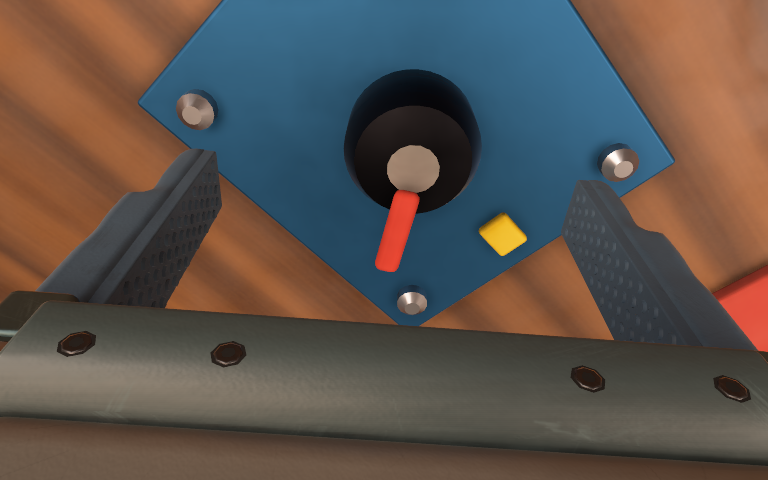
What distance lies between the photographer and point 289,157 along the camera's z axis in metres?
0.233

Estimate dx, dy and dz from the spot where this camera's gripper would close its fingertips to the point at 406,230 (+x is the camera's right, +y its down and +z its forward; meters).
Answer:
(0.005, 0.011, 0.038)

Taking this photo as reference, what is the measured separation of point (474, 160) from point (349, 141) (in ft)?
0.163

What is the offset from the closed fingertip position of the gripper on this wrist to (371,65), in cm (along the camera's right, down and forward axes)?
(-0.9, -5.6, 4.6)

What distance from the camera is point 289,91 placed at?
8.50 inches

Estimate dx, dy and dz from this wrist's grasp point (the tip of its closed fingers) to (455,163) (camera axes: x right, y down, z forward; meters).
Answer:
(0.024, -0.014, 0.034)

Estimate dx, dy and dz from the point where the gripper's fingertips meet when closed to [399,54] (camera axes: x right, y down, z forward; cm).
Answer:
(0.3, -6.0, 4.3)

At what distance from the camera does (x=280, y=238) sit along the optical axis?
10.50 inches

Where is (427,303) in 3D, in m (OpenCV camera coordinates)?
(0.024, 0.034, 0.278)

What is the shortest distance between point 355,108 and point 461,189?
54 millimetres

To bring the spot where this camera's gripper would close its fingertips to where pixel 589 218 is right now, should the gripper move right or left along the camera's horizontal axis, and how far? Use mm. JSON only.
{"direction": "right", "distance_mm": 56}

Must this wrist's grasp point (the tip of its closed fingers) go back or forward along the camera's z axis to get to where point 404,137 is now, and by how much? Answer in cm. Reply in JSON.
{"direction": "forward", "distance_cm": 2.8}

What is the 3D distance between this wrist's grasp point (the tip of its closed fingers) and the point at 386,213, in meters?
0.084

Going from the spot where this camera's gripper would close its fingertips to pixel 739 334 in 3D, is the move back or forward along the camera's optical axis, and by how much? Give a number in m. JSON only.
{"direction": "back", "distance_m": 0.061}

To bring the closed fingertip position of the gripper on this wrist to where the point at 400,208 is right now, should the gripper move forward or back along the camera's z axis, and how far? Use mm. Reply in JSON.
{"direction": "forward", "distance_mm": 32}

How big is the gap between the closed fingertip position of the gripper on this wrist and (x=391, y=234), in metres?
0.041

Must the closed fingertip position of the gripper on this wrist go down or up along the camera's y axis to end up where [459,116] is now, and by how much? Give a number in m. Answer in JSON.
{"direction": "up", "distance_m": 0.031}

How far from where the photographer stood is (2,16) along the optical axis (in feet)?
0.688

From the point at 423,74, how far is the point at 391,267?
3.09 inches

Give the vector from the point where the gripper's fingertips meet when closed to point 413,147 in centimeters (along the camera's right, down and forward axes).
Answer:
(0.7, -1.9, 2.7)
